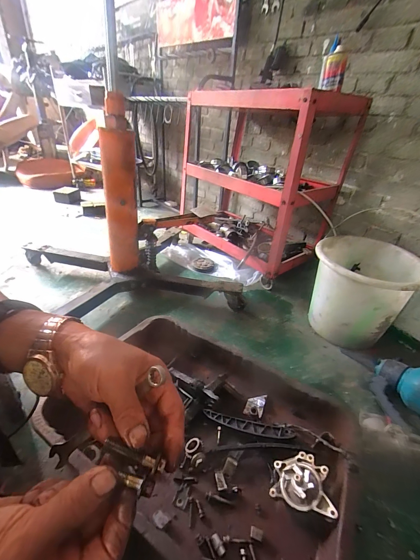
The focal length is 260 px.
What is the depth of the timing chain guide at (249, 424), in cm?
62.7
